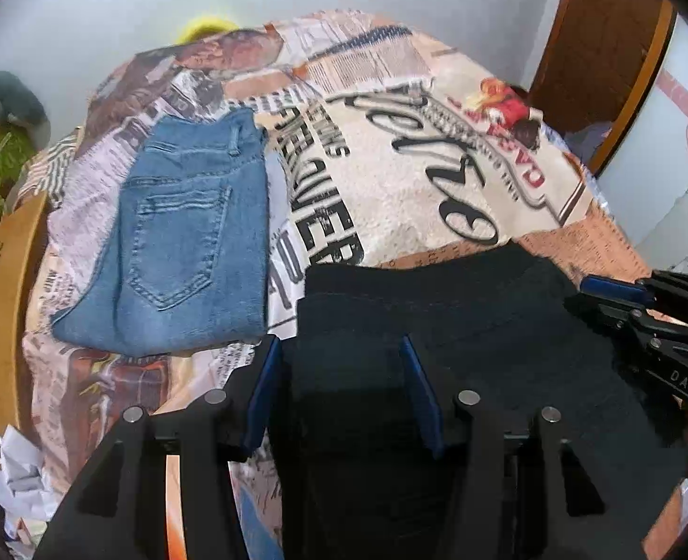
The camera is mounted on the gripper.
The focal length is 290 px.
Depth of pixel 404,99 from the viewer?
Roughly 28.9 centimeters
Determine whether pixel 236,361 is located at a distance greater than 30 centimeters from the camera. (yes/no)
No
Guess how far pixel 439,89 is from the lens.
Roughly 37.2 centimeters
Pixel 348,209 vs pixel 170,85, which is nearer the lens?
Pixel 348,209
